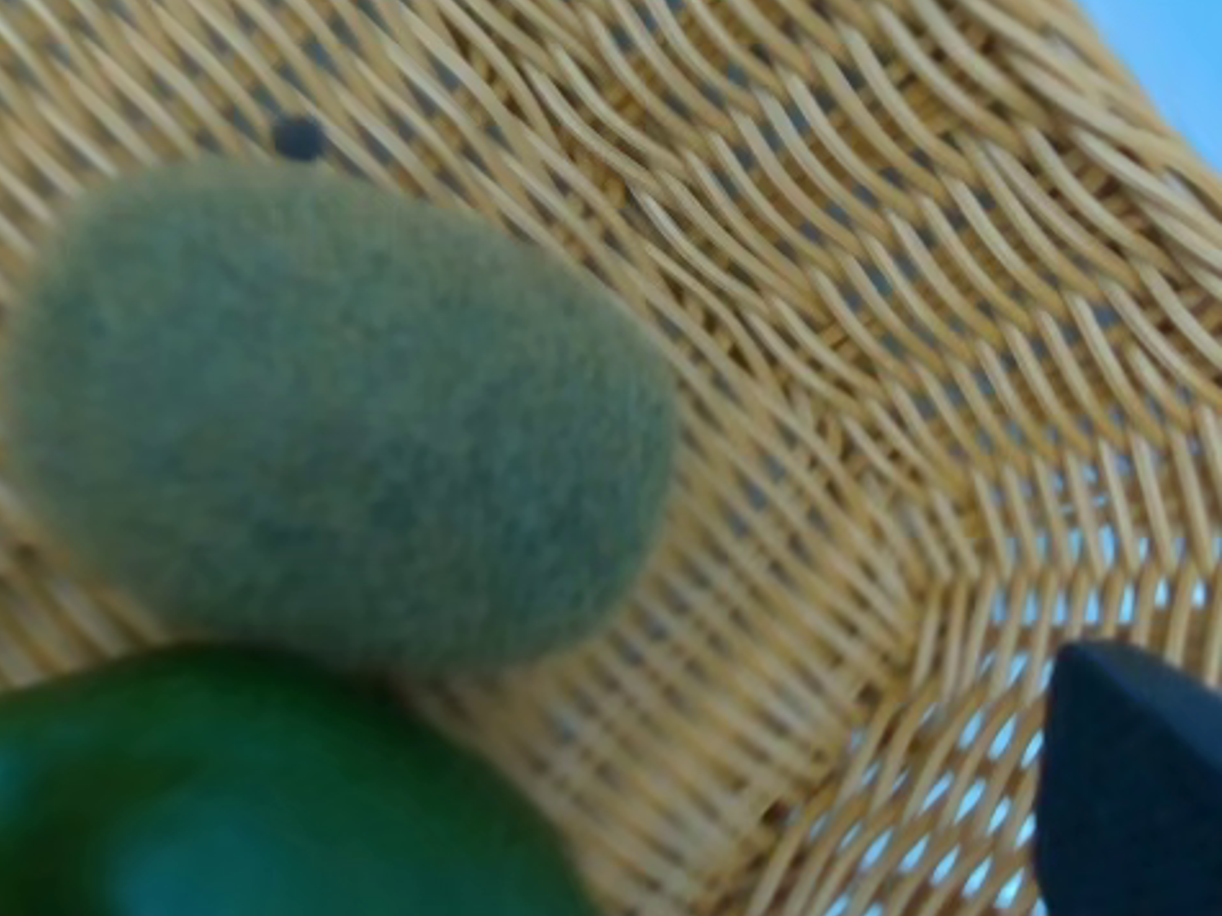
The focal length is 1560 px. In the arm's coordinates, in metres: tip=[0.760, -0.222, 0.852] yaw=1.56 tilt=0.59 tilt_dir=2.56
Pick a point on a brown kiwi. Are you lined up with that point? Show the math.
Brown kiwi: pixel (351, 412)
Going straight down, the gripper lands at: (274, 669)
Gap right in the picture ≈ 0.005 m
Gap up in the picture ≈ 0.026 m
Picture right, in the arm's axes = (cos(yaw), sin(yaw)) = (cos(1.56), sin(1.56)) = (0.011, 1.000)
Picture up, in the arm's axes = (-sin(yaw), cos(yaw)) = (-1.000, 0.011)
Move = gap right * picture right + gap up * picture up = 0.005 * (0.011, 1.000) + 0.026 * (-1.000, 0.011) = (-0.026, 0.005) m
Goal = tip + move = (0.760, -0.222) + (-0.026, 0.005) = (0.734, -0.217) m
Length of the move = sqrt((-0.026)^2 + 0.005^2) = 0.026 m
Lined up (within 0.02 m)? 0.026 >= 0.02, so no
